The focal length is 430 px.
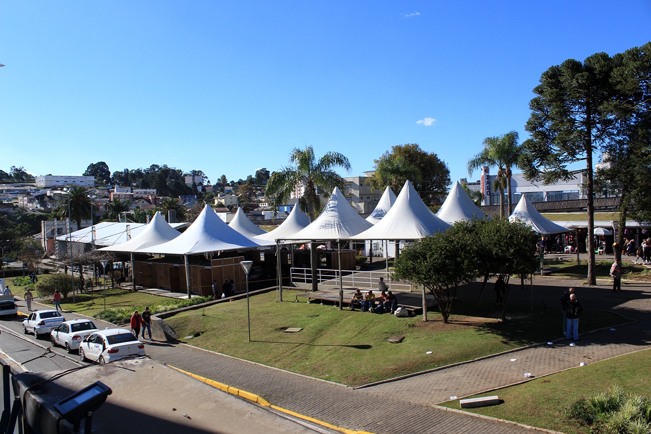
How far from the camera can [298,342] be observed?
16156 mm

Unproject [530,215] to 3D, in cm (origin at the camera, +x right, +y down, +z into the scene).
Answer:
(1428, -11, 2992)

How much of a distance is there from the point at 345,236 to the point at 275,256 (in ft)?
43.9

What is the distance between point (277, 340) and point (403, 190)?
1068cm

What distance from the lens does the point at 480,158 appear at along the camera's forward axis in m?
37.9

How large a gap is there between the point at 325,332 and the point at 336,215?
868 cm

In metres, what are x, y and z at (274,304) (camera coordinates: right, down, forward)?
(-2.71, 4.65, 22.98)

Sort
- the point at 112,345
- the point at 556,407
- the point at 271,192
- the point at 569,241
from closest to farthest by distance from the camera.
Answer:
the point at 556,407, the point at 112,345, the point at 271,192, the point at 569,241

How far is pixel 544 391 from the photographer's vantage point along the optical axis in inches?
376

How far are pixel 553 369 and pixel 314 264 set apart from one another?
48.7 feet

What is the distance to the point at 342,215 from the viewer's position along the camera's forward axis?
24.4 metres

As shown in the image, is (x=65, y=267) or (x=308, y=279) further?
(x=65, y=267)

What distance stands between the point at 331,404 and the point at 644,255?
2813cm

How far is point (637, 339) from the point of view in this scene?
43.2 ft

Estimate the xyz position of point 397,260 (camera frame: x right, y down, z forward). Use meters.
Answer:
(2.74, 1.67, 16.38)

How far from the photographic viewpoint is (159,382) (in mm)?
6914

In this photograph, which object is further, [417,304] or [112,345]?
[417,304]

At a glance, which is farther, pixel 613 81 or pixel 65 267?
pixel 65 267

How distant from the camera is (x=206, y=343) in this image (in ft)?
57.0

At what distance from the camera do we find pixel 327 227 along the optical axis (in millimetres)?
23609

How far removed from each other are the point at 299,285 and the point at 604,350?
1687 centimetres

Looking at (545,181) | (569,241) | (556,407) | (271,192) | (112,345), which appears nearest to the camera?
(556,407)

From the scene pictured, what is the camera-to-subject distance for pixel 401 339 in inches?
597
